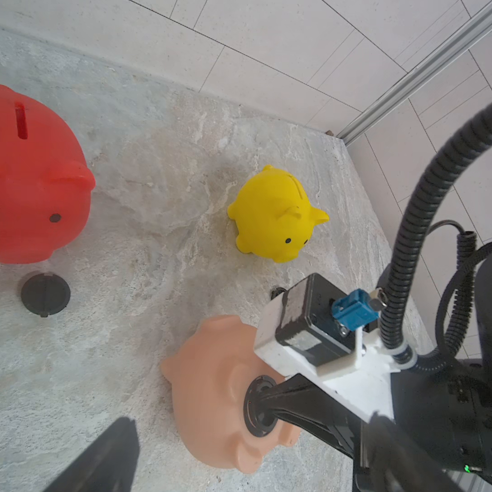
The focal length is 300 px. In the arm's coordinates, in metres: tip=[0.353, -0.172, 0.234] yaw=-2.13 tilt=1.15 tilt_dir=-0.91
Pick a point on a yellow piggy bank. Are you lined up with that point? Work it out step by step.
Yellow piggy bank: at (272, 212)
Spot straight below the gripper: (88, 447)
Gap right in the image ≈ 0.128 m
Gap up in the image ≈ 0.231 m
Image right, in the arm's axes = (cos(yaw), sin(yaw)) = (cos(-2.13), sin(-2.13)) = (-0.531, -0.848)
Image up, in the arm's axes = (-sin(yaw), cos(yaw)) = (0.848, -0.531)
Move = gap right · image right + gap up · image up = 0.128 · (-0.531, -0.848) + 0.231 · (0.848, -0.531) = (0.128, -0.231) m
Target = tip + move = (0.353, -0.172) + (0.128, -0.231) = (0.481, -0.403) m
Length of the move = √(0.128² + (-0.231)²) = 0.264 m
Lined up (within 0.02 m)? 0.264 ≥ 0.02, so no
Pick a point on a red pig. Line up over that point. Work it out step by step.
Red pig: at (6, 176)
Spot straight below the gripper: (88, 447)
Gap right in the image ≈ -0.107 m
Gap up in the image ≈ 0.135 m
Image right, in the arm's axes = (cos(yaw), sin(yaw)) = (cos(-2.13), sin(-2.13)) = (-0.531, -0.848)
Image up, in the arm's axes = (-sin(yaw), cos(yaw)) = (0.848, -0.531)
Move = gap right · image right + gap up · image up = -0.107 · (-0.531, -0.848) + 0.135 · (0.848, -0.531) = (0.171, 0.019) m
Target = tip + move = (0.353, -0.172) + (0.171, 0.019) = (0.524, -0.153) m
Length of the move = √(0.171² + 0.019²) = 0.172 m
Already lined up (within 0.02 m)? 0.172 ≥ 0.02, so no
